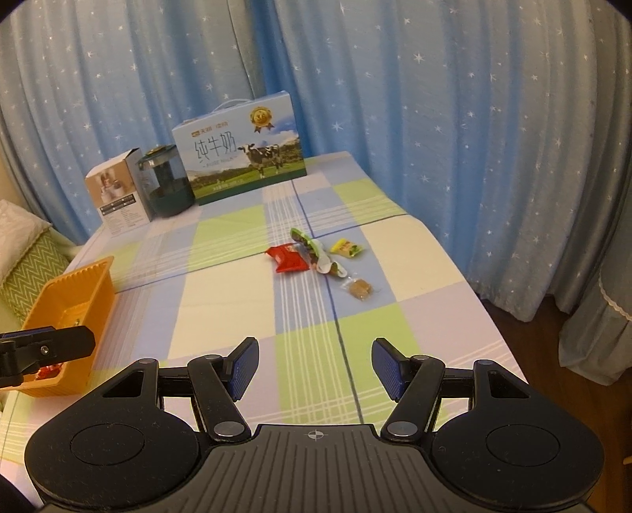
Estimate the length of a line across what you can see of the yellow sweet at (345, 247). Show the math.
True span ≈ 4.5 cm
Endpoints: (332, 244), (361, 252)
Span in pixels = sqrt((361 - 332)^2 + (252 - 244)^2) = 30 px
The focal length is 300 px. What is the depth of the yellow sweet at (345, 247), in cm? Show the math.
Distance = focal length * true span / span in pixels = 300 * 4.5 / 30 = 45.0 cm
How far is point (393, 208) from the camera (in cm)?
49.3
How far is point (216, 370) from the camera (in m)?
0.091
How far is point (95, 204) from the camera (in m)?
0.583
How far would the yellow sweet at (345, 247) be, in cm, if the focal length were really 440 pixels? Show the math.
Distance = focal length * true span / span in pixels = 440 * 4.5 / 30 = 66.0 cm
